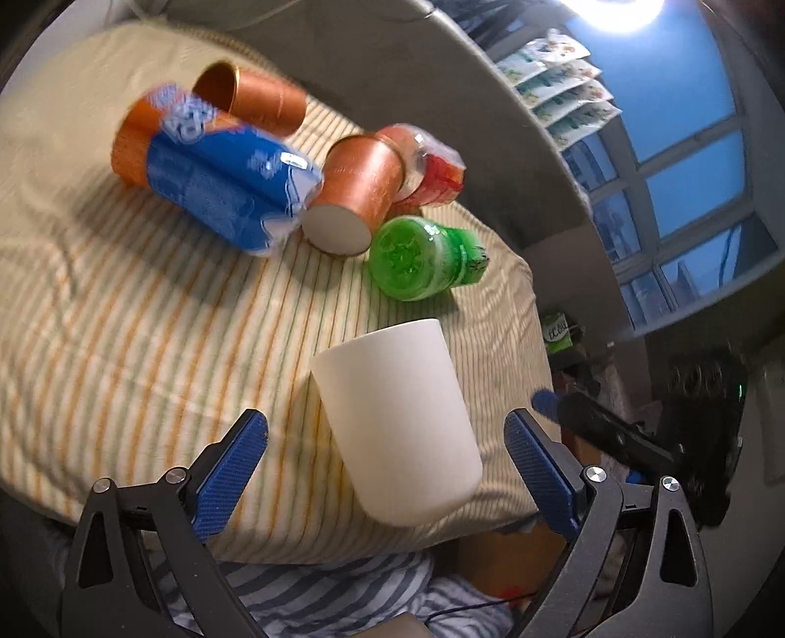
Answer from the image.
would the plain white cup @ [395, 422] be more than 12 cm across No.
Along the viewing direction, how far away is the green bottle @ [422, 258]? Around 20.8 cm.
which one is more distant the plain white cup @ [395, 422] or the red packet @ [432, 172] The red packet.
